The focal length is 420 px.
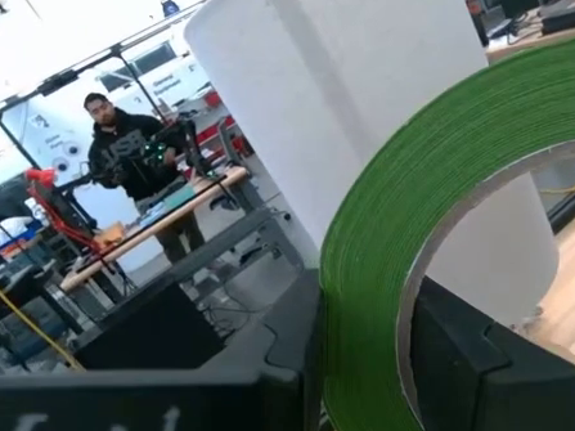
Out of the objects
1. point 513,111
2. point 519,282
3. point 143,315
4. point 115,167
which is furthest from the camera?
point 115,167

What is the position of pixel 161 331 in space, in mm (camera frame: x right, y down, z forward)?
(-754, 700, 2584)

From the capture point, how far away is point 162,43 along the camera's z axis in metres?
3.80

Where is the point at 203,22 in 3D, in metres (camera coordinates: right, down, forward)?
(-0.040, -0.094, 0.208)

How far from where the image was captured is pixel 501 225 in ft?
0.76

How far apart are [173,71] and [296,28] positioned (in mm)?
3961

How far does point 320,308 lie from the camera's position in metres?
0.08

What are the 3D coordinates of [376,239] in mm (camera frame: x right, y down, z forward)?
(19, 5, 87)

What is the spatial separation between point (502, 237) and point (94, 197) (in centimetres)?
312.9

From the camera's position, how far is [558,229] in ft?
1.88

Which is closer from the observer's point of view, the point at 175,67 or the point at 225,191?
the point at 225,191

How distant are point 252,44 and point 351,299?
157 mm

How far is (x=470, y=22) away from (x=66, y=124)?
3.81 m

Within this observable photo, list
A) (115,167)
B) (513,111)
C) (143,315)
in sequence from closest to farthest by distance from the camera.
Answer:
(513,111) < (143,315) < (115,167)

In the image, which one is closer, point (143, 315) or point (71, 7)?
point (143, 315)

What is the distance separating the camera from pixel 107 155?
2.91m

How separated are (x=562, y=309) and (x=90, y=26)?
4.12 m

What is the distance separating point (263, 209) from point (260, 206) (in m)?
0.07

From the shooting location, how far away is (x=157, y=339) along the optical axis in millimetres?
2582

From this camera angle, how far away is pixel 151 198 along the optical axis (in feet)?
9.74

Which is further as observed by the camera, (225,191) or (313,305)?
(225,191)

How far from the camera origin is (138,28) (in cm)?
377.4

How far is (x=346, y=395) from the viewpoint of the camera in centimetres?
9.1
